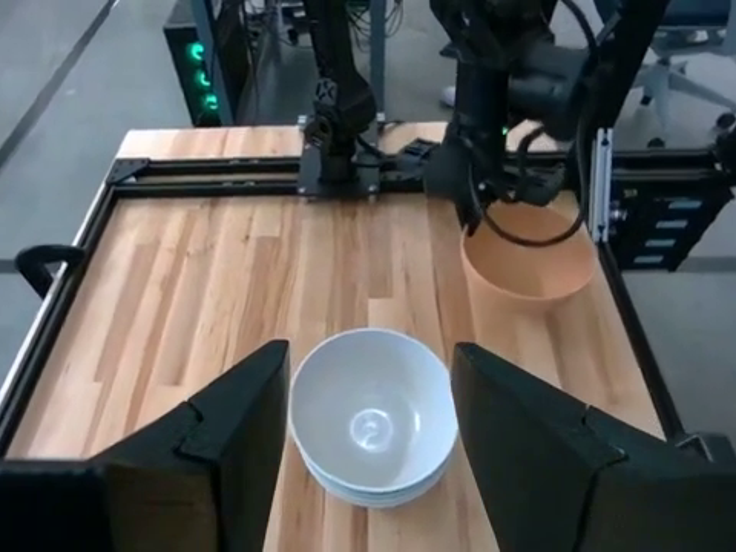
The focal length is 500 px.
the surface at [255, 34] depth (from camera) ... 278 cm.
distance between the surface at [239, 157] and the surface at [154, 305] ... 31 cm.
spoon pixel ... Not in frame.
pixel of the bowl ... [532, 267]
